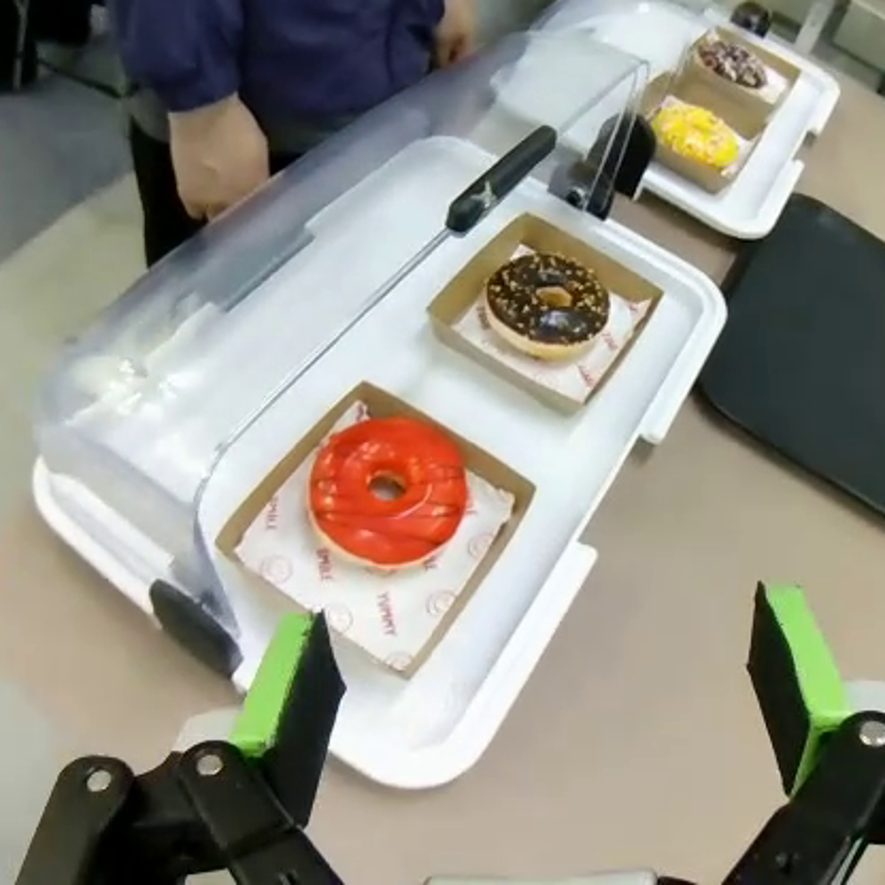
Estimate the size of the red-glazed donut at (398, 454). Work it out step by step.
Physical size: about 9.1 cm
Edge pixels: (309, 493), (466, 493)
Size in pixels = 466 - 309 = 157 px
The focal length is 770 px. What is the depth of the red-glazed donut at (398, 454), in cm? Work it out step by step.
Distance from the camera = focal length * physical size / size in pixels = 770 * 9.1 / 157 = 44.6 cm
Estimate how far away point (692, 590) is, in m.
0.483
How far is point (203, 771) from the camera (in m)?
0.092
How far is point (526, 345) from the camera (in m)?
0.534
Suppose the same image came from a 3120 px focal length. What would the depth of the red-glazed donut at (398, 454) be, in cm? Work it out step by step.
Distance from the camera = focal length * physical size / size in pixels = 3120 * 9.1 / 157 = 180.8 cm
